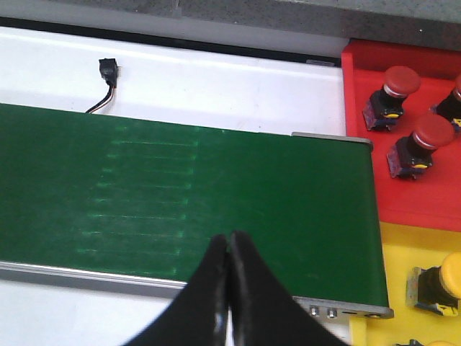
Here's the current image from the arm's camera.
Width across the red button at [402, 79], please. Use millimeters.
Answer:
35
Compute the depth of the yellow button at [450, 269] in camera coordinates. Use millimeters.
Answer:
277
